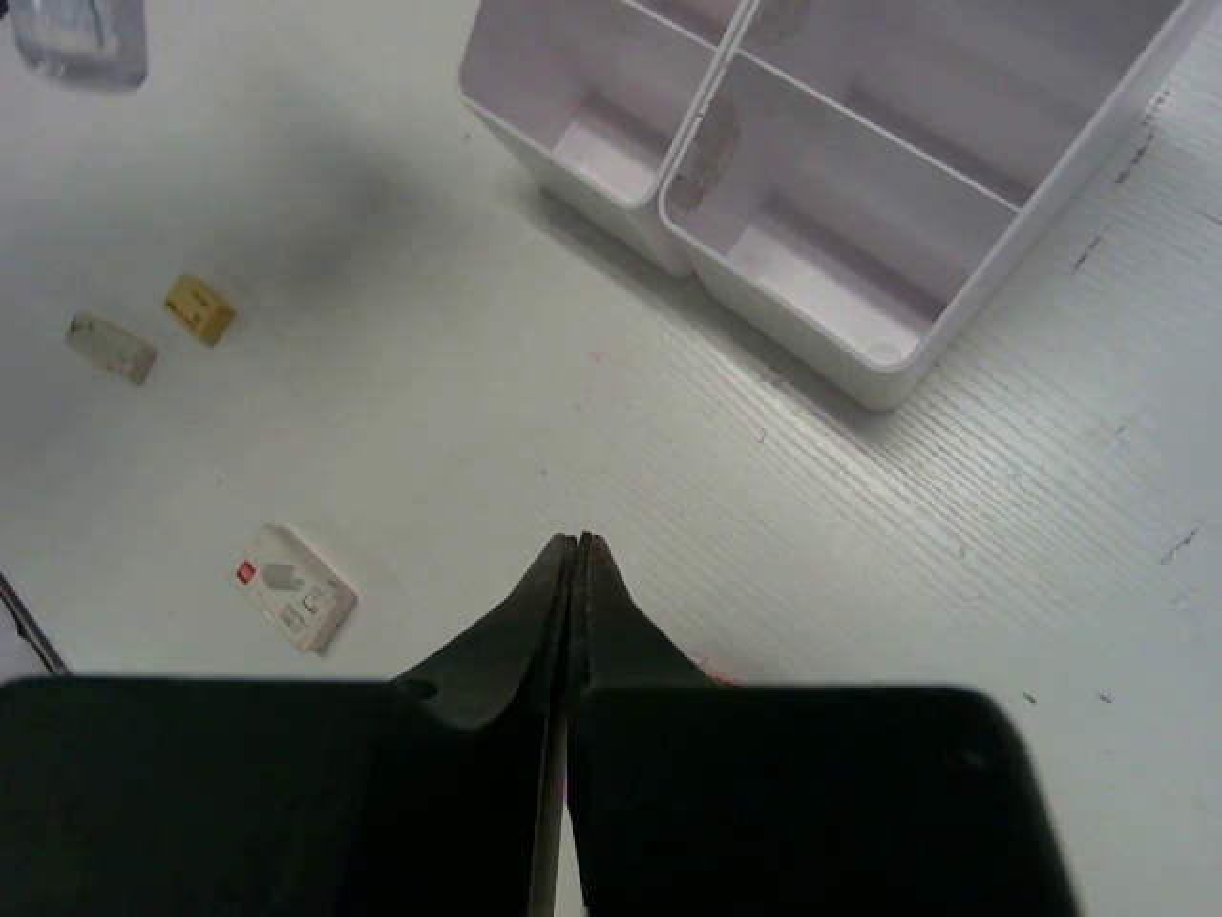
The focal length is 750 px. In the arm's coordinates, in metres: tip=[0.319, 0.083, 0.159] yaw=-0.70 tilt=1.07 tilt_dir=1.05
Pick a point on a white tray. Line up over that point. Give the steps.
White tray: at (850, 163)
Going straight down, the gripper lands at: (712, 571)
Gap right in the image ≈ 0.056 m
Gap up in the image ≈ 0.120 m
Image right, in the arm's axes = (cos(yaw), sin(yaw)) = (cos(-0.70), sin(-0.70)) = (0.765, -0.644)
Image up, in the arm's axes = (-sin(yaw), cos(yaw)) = (0.644, 0.765)
Move = gap right × image right + gap up × image up = 0.056 × (0.765, -0.644) + 0.120 × (0.644, 0.765) = (0.120, 0.056) m
New position = tip + move = (0.319, 0.083) + (0.120, 0.056) = (0.439, 0.139) m
Distance to move = √(0.120² + 0.056²) = 0.132 m
Lined up before moving (within 0.02 m)? 0.132 ≥ 0.02, so no
